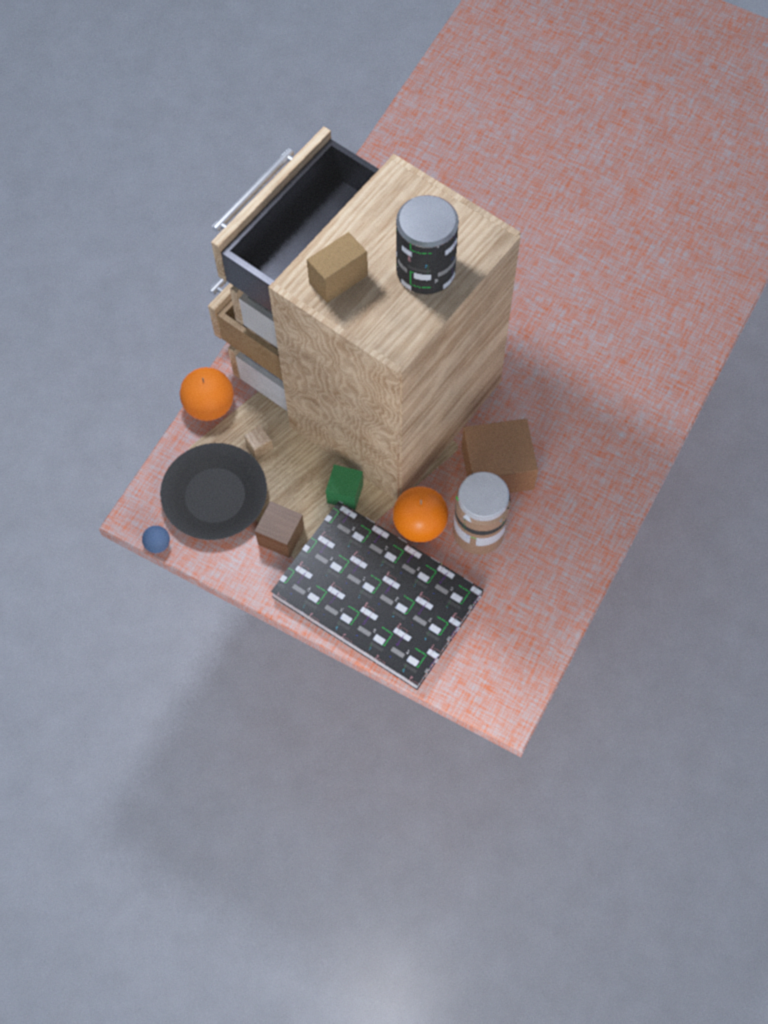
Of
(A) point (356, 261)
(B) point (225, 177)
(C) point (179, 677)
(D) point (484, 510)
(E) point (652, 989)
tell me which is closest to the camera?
(A) point (356, 261)

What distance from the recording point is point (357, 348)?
5.606ft

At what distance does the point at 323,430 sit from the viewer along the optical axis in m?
2.00

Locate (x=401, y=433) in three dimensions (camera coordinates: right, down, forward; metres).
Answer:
(0.023, -0.103, 1.838)

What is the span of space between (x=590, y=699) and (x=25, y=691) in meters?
1.05

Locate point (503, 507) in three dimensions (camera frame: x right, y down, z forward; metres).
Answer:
(0.161, -0.006, 1.886)

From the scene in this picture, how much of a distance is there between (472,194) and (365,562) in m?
0.67

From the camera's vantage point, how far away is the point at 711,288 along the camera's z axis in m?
2.18

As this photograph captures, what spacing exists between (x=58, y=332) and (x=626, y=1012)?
1732mm

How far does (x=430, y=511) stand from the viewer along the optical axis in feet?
6.40

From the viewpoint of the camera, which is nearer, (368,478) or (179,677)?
(368,478)

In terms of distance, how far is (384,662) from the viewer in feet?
6.28

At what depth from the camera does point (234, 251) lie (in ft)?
5.92

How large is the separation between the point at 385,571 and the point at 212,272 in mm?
1235

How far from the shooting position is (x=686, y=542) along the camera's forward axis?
2.72 metres

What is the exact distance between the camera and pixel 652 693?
2.60 metres

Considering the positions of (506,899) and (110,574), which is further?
(110,574)
